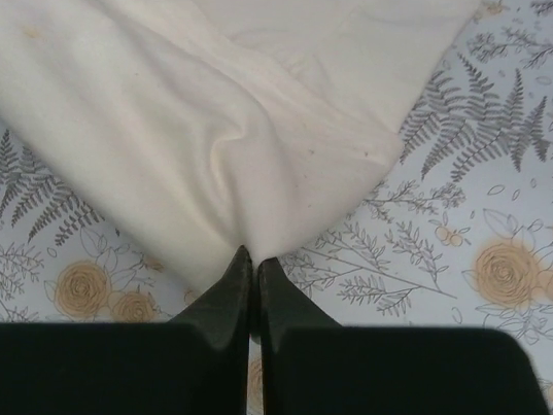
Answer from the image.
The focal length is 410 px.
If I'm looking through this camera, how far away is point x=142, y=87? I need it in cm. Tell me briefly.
It's roughly 16.1cm from the lens.
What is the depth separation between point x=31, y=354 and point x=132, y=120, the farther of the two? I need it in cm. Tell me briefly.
That's about 12.9cm.
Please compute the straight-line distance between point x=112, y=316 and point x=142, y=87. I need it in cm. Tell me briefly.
Somewhere around 17.8cm.
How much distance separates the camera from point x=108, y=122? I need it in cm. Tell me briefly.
That's 16.1cm.
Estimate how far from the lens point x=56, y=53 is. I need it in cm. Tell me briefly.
16.7cm from the camera.
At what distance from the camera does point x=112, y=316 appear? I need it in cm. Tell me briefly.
Maybe 27.4cm.
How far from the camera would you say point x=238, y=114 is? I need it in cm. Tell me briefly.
Looks like 16.0cm.
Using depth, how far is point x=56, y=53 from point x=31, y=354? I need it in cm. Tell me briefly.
Around 17.2cm, point to point.
